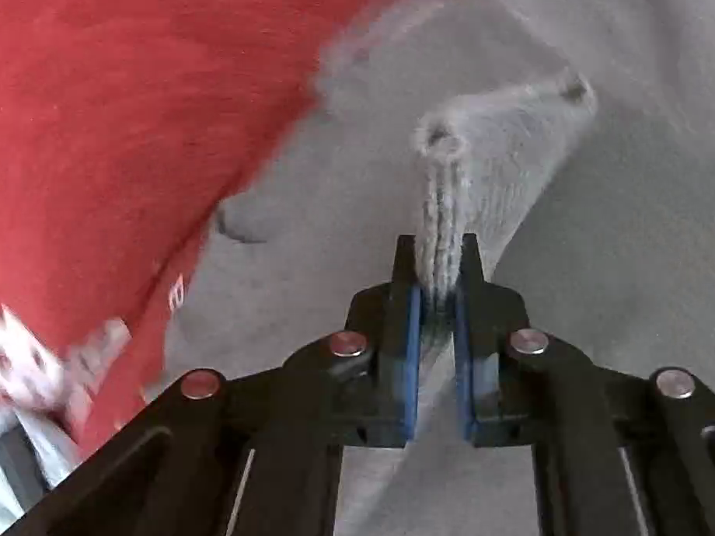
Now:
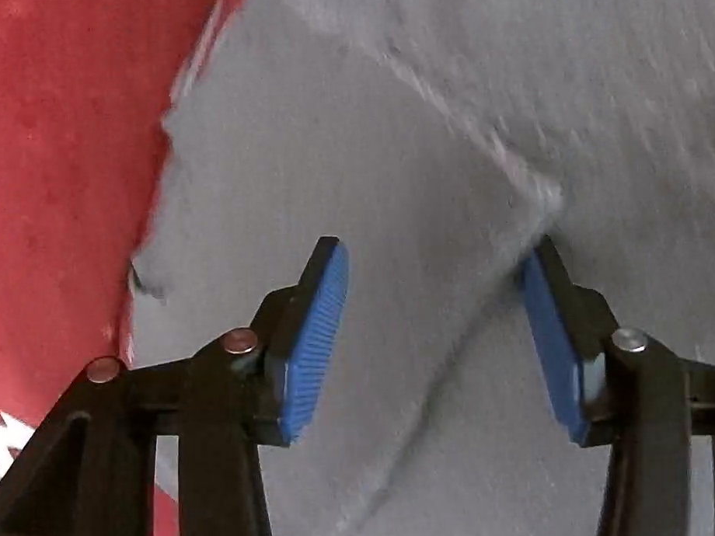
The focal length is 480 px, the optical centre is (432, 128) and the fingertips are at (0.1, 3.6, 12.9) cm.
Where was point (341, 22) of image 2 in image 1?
[562, 40]
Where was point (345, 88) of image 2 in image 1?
[552, 97]
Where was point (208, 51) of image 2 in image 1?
[396, 27]
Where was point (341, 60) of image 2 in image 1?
[555, 73]
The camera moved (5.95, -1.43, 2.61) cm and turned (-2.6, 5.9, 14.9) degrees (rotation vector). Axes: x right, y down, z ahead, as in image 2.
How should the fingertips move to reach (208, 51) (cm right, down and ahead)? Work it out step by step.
Same point in image 1: (396, 27)
Lens distortion: too large to triangulate
Estimated depth ≈ 24.8 cm
Right of the camera ≈ -12.6 cm
Down from the camera ≈ -4.3 cm
Offset = (right, down, depth) − fingertips = (-12.6, -4.3, 24.8) − (0.1, 3.6, 12.9) = (-12.7, -7.9, 11.9) cm
Between the fingers? no
